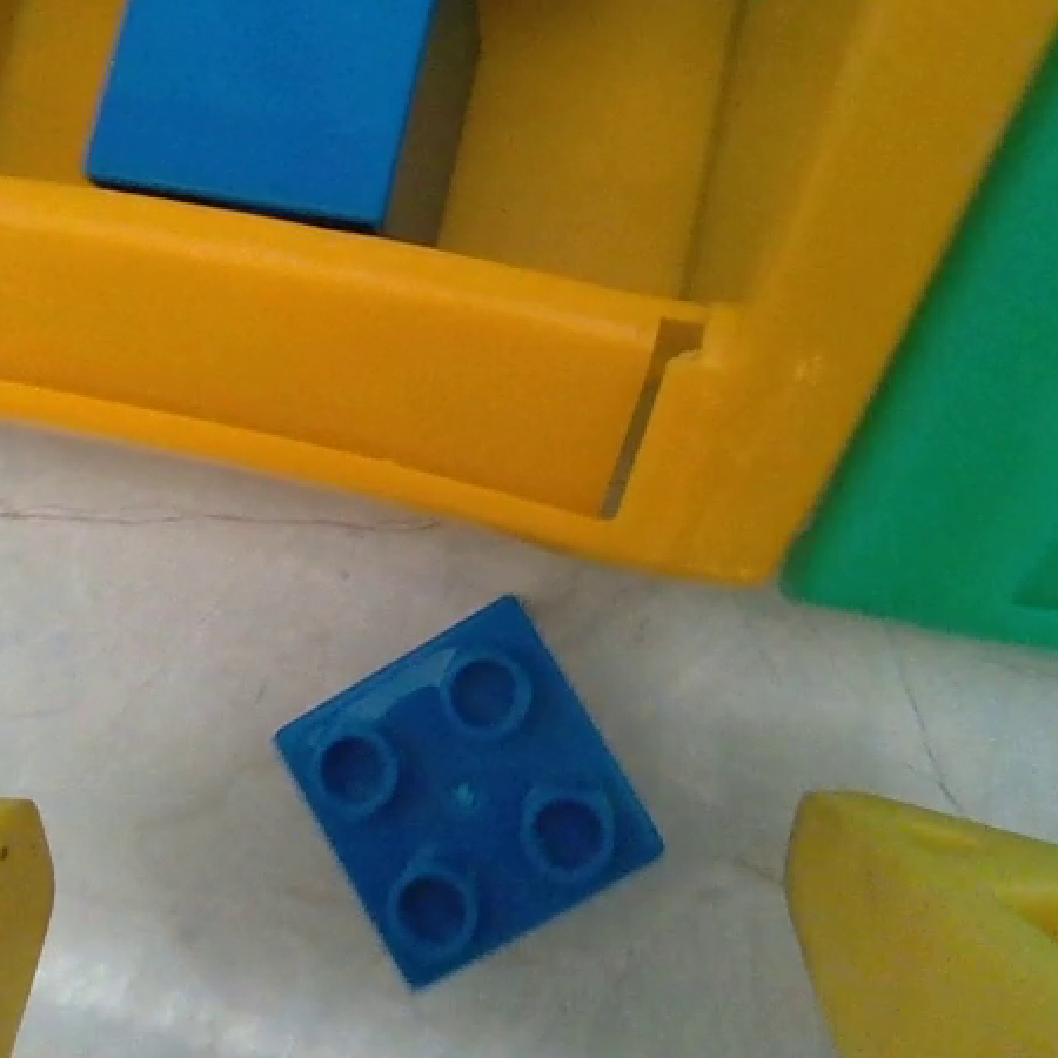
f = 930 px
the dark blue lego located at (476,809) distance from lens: 10 centimeters.
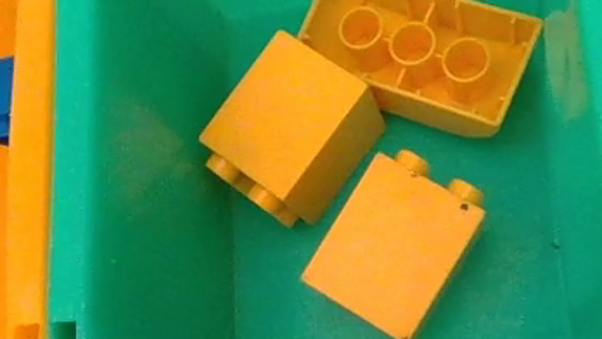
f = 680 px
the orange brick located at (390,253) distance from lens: 17 centimeters.
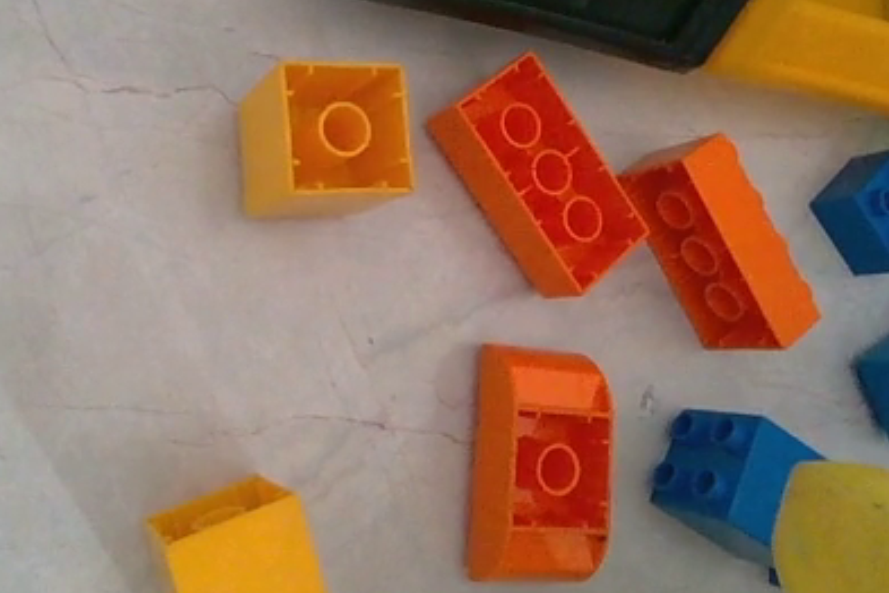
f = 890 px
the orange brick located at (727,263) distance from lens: 26 centimeters.
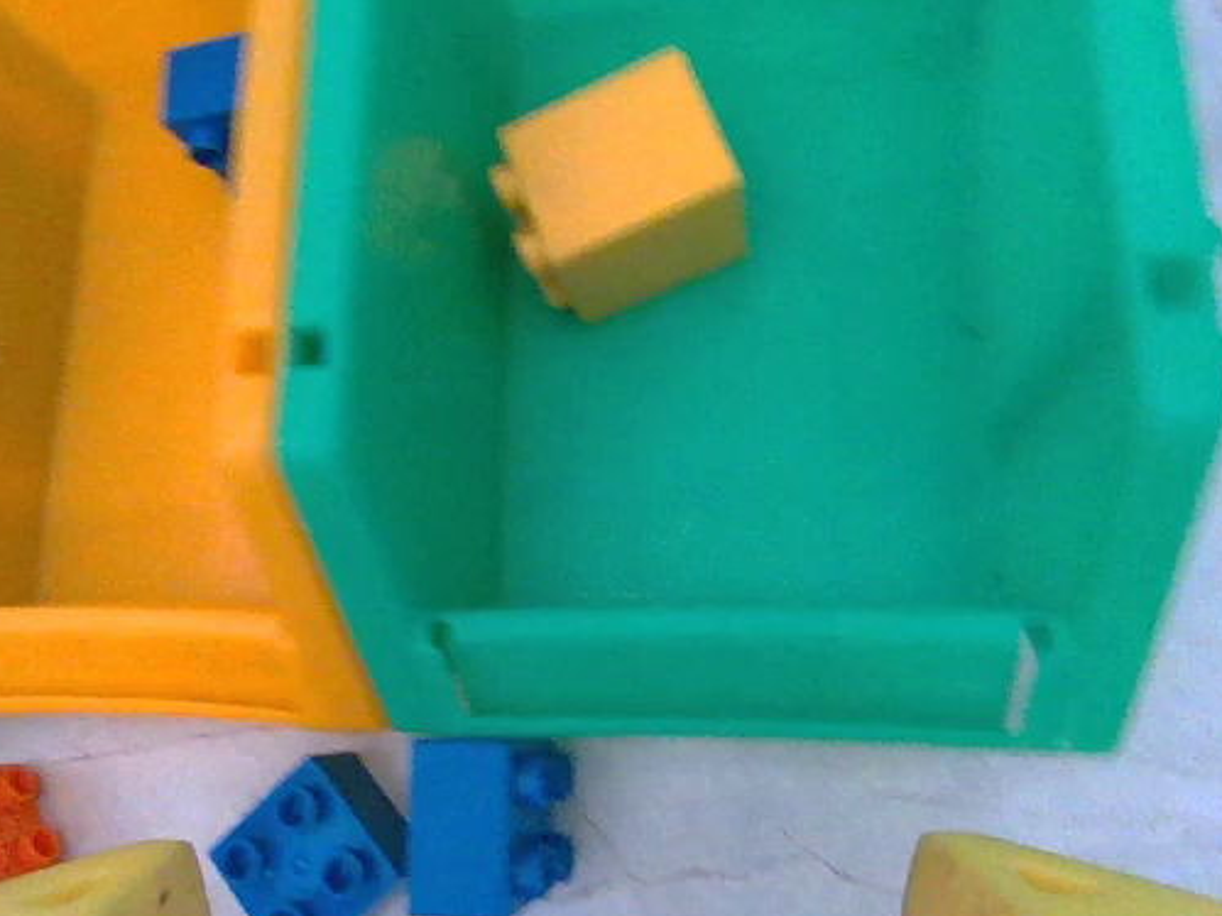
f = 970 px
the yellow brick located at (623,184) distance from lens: 18 centimeters.
